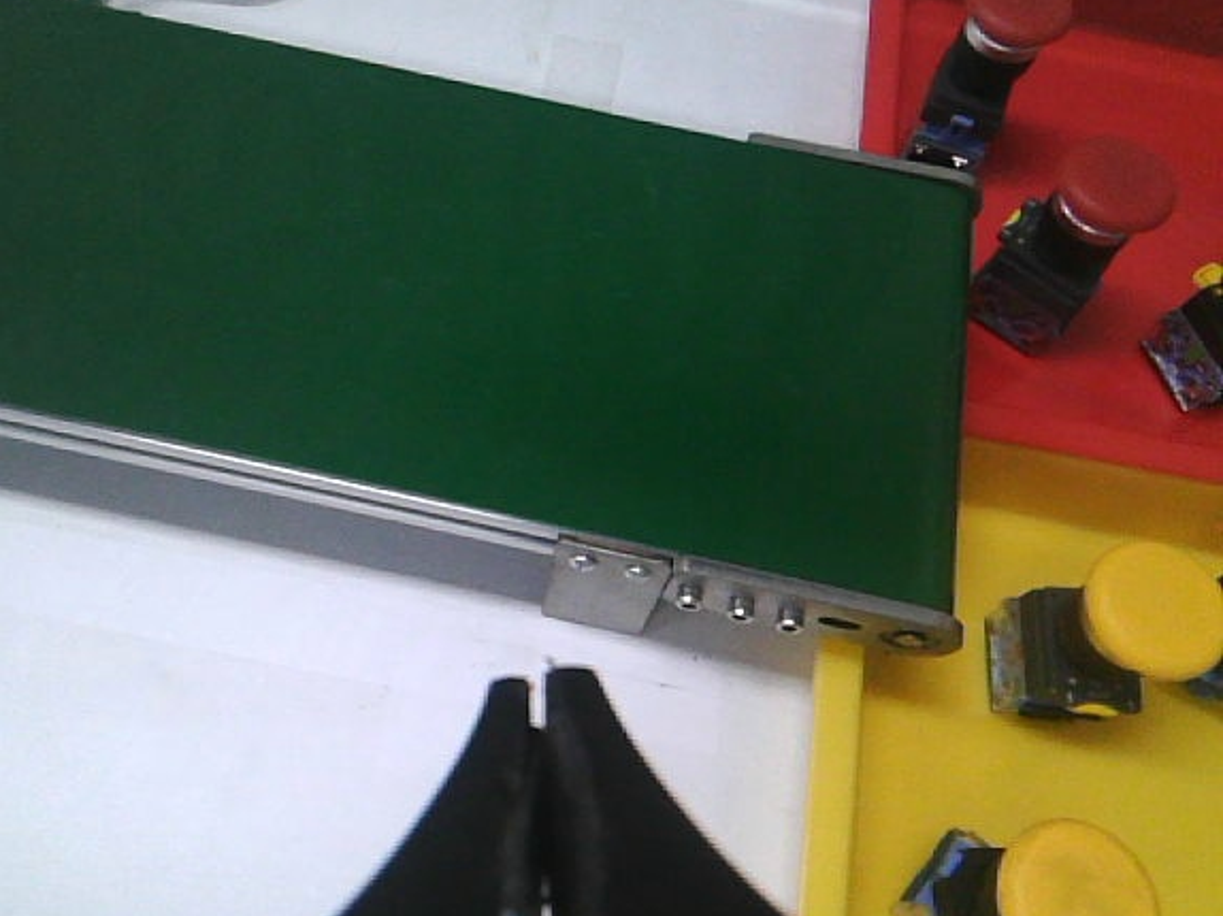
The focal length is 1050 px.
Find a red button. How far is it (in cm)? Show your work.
Pixel: (1021, 15)
Opposite edges: (970, 15), (1070, 15)
Size in the image = 1070 - 970 = 100 px
True size ≈ 3.5 cm
Depth = focal length · true size / size in the image = 1050 · 3.5 / 100 = 36.8 cm
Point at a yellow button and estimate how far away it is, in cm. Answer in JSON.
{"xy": [1074, 889], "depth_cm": 25.0}
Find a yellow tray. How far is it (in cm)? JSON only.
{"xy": [912, 761], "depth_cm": 33.6}
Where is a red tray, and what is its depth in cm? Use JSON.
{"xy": [1134, 73], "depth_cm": 47.1}
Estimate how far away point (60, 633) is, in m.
0.338
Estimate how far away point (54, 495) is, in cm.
35.8
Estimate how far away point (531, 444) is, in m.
0.299
